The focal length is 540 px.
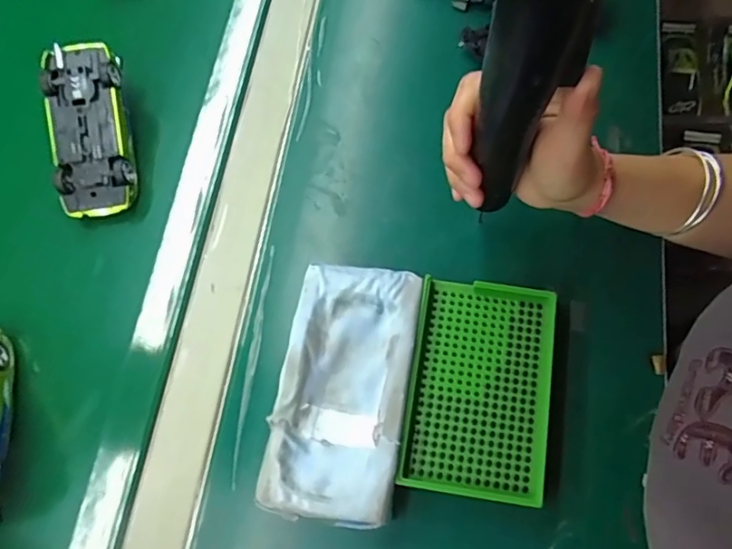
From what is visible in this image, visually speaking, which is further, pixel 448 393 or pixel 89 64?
pixel 89 64

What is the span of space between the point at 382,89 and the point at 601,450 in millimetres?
327

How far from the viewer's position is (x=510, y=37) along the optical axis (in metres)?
0.23

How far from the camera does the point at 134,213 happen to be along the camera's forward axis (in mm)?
454

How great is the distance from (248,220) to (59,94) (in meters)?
0.17

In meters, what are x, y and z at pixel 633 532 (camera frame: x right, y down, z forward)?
(0.168, 0.162, 0.329)

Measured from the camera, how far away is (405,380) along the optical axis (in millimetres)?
347

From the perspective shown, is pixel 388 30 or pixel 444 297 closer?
pixel 444 297

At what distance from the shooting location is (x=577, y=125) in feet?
0.87

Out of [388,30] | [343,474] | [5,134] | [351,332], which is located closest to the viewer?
[343,474]

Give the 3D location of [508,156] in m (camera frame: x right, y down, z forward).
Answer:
(0.082, -0.068, 0.307)

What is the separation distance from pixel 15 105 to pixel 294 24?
277 millimetres

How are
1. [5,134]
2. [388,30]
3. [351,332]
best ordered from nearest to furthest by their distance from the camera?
[351,332], [388,30], [5,134]

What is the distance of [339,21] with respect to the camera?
484 millimetres

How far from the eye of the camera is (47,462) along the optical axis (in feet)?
1.35

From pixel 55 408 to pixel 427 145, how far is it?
13.61 inches

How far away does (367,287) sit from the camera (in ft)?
1.22

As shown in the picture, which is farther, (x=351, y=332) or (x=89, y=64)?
(x=89, y=64)

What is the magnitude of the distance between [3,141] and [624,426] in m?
0.60

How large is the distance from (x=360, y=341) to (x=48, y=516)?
25.0cm

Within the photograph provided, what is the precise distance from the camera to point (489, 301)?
377 mm

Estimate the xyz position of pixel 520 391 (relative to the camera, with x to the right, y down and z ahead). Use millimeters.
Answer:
(103, 78, 357)

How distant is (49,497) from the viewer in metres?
0.40
